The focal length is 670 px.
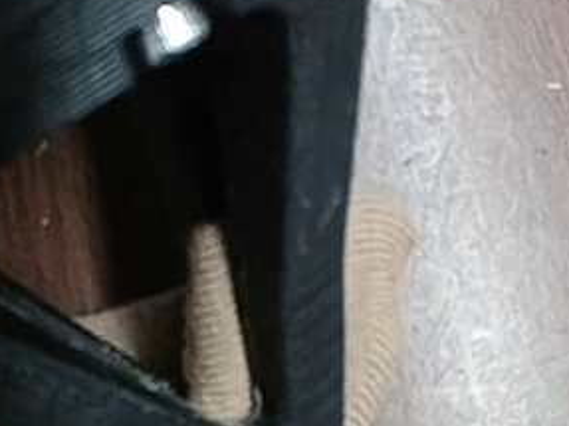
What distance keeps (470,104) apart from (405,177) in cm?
1.9

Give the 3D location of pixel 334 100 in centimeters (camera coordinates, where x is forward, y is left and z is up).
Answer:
(6.4, -0.5, 1.1)

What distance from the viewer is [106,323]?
105mm

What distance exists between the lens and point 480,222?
0.116 metres

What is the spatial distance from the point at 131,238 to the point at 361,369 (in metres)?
0.043

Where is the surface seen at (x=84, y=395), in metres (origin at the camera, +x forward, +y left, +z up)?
(0.059, 0.019, -0.017)

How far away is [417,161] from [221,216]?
0.049 meters

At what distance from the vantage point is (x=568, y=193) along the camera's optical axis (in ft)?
0.391

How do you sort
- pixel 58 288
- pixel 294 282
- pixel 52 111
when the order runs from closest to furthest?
pixel 52 111
pixel 294 282
pixel 58 288

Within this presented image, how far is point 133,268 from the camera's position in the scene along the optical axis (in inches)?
4.24

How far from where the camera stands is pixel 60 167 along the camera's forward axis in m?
0.108

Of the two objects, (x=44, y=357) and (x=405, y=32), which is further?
(x=405, y=32)

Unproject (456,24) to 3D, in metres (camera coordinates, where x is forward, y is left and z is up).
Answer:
(0.120, -0.032, 0.036)

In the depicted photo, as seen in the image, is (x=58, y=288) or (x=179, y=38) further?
(x=58, y=288)

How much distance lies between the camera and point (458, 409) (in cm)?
11.2

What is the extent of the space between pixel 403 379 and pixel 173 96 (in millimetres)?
62

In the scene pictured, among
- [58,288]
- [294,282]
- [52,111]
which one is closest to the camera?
[52,111]

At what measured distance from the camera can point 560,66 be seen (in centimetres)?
12.2

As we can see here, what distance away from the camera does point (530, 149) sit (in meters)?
0.119

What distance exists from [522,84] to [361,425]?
0.227 feet

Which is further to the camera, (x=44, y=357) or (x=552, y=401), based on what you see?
(x=552, y=401)

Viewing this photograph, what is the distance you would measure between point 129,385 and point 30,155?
0.058 meters

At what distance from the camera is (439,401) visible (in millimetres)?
112
